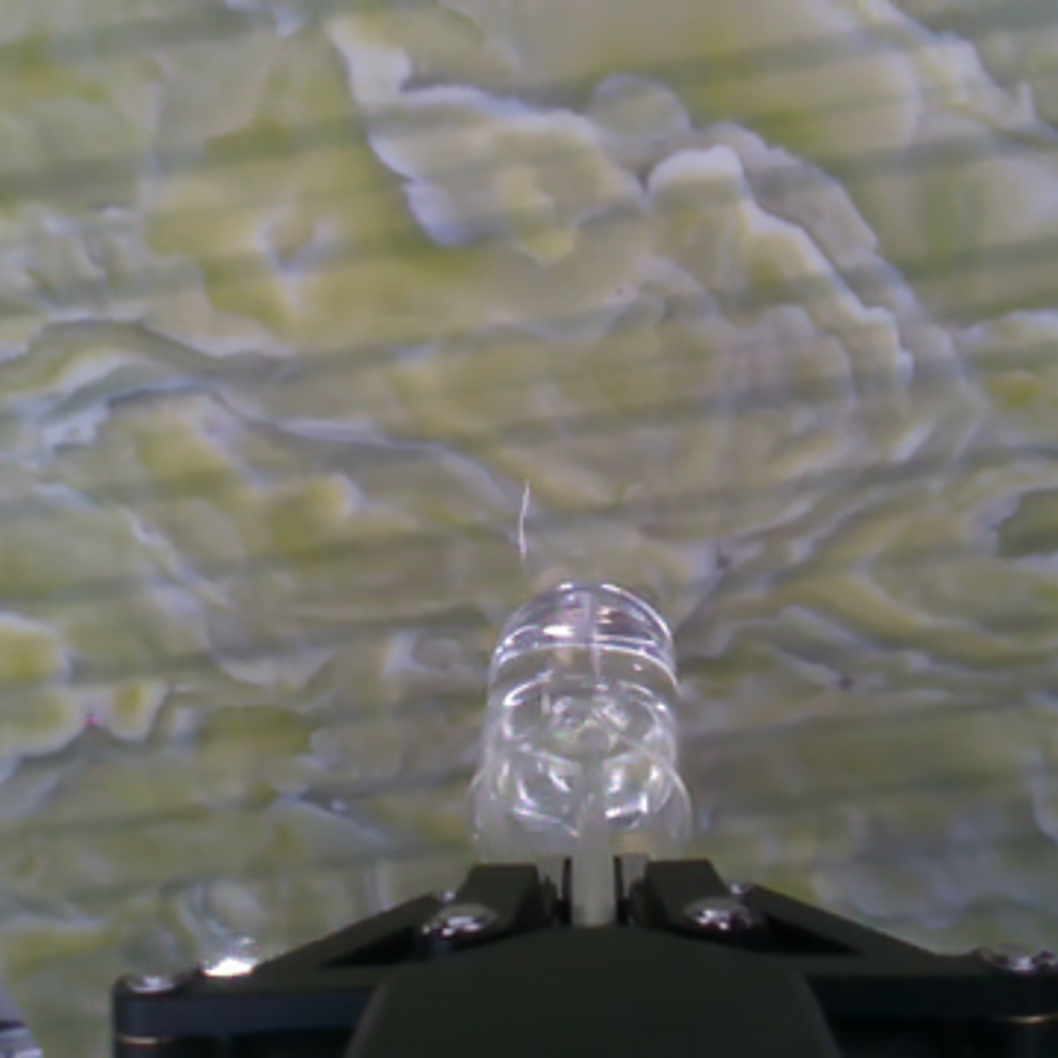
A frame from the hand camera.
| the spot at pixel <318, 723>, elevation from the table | 0.0 in |
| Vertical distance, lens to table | 17.5 in |
